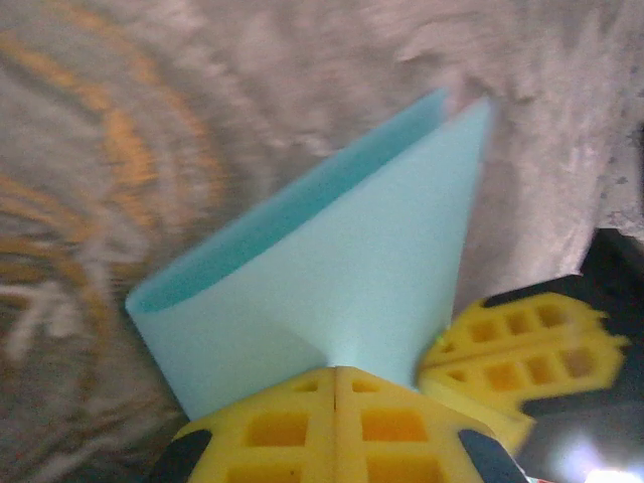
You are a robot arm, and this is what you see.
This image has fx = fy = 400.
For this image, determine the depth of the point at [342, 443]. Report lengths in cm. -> 6.0 cm.
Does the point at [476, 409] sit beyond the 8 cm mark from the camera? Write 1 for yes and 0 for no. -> 1
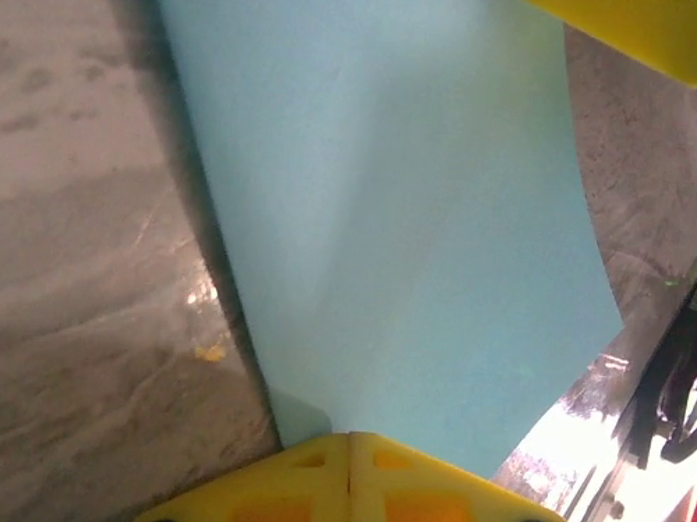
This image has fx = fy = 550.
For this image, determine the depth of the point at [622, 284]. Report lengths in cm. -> 21.1 cm.
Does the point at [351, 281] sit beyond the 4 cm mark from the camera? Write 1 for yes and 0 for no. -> 1
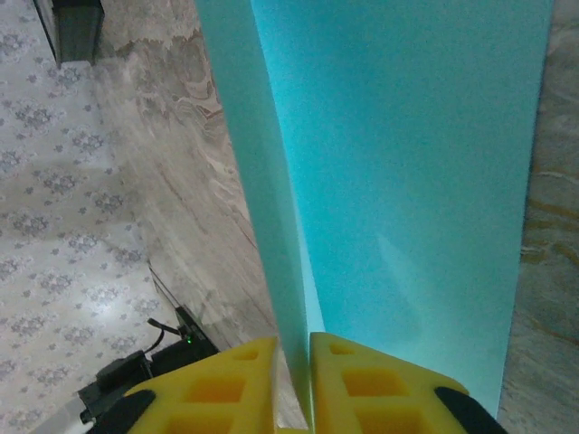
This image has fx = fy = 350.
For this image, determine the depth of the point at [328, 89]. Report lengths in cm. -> 11.4 cm.
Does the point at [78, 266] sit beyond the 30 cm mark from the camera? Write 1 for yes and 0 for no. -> 1
